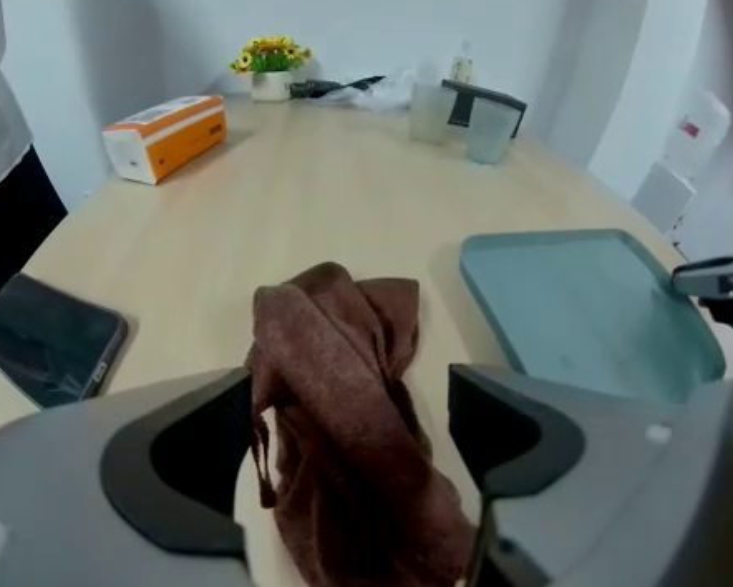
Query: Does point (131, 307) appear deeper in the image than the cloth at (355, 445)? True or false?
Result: true
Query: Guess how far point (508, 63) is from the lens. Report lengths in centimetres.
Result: 59.4 cm
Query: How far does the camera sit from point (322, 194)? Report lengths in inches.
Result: 9.8 in
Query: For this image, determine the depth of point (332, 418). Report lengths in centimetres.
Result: 10.7 cm
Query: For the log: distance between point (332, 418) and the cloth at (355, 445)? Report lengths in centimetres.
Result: 1.5 cm
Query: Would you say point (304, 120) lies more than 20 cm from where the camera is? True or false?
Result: true
